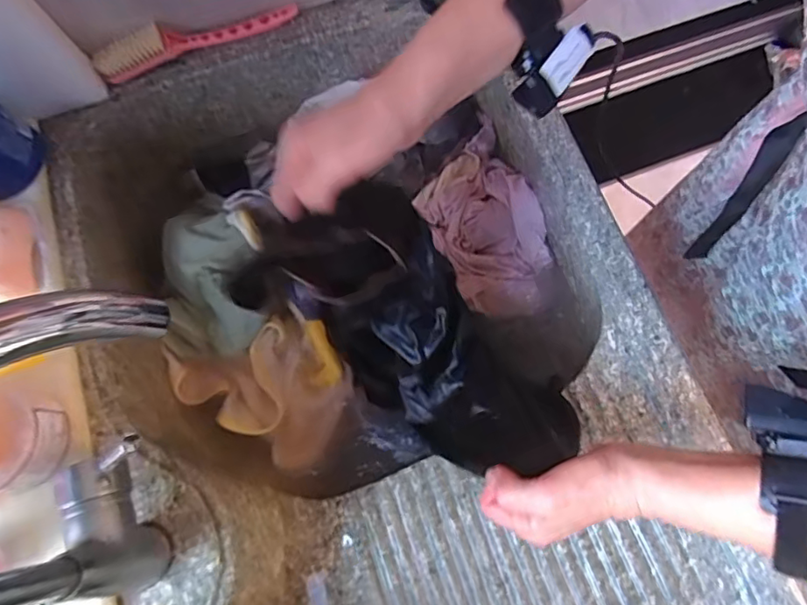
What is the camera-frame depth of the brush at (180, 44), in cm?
62.1
